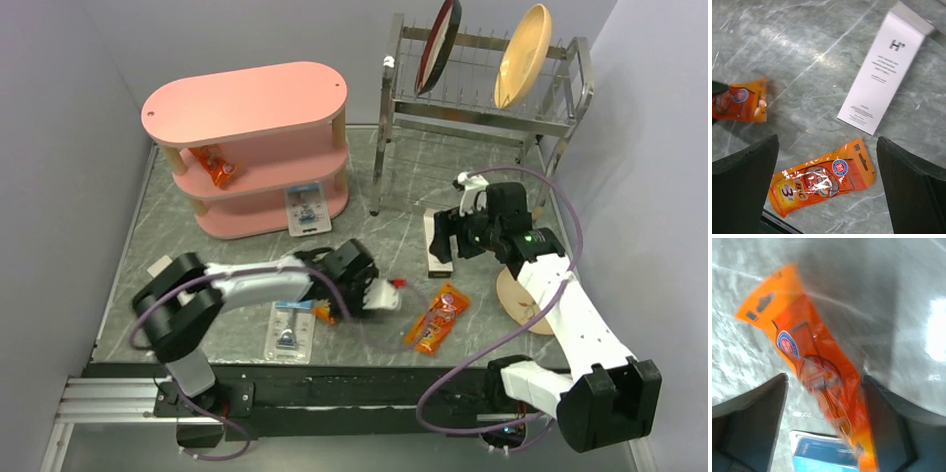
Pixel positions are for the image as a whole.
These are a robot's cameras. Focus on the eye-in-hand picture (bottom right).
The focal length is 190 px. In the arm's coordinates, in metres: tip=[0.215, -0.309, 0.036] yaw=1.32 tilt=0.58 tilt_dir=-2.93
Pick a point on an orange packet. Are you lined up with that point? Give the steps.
Orange packet: at (818, 369)
Going straight down, the gripper lands at: (825, 378)
Error right in the image ≈ -0.001 m
Error up in the image ≈ 0.011 m
Image right, in the arm's axes = (cos(yaw), sin(yaw)) = (cos(1.32), sin(1.32)) = (0.248, 0.969)
Image up, in the arm's axes = (-sin(yaw), cos(yaw)) = (-0.969, 0.248)
Move = error right * image right + error up * image up = -0.001 * (0.248, 0.969) + 0.011 * (-0.969, 0.248) = (-0.011, 0.002) m
Target = tip + move = (0.215, -0.309) + (-0.011, 0.002) = (0.204, -0.307) m
Length of the move = sqrt((-0.011)^2 + 0.002^2) = 0.011 m
Lined up (within 0.02 m)? 0.011 < 0.02, so yes
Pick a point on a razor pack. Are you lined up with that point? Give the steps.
Razor pack: at (818, 352)
Going straight down, the gripper lands at: (825, 378)
Error right in the image ≈ -0.001 m
Error up in the image ≈ 0.024 m
Image right, in the arm's axes = (cos(yaw), sin(yaw)) = (cos(1.32), sin(1.32)) = (0.248, 0.969)
Image up, in the arm's axes = (-sin(yaw), cos(yaw)) = (-0.969, 0.248)
Move = error right * image right + error up * image up = -0.001 * (0.248, 0.969) + 0.024 * (-0.969, 0.248) = (-0.024, 0.005) m
Target = tip + move = (0.215, -0.309) + (-0.024, 0.005) = (0.191, -0.304) m
Length of the move = sqrt((-0.024)^2 + 0.005^2) = 0.025 m
Lined up (within 0.02 m)? 0.025 >= 0.02, so no
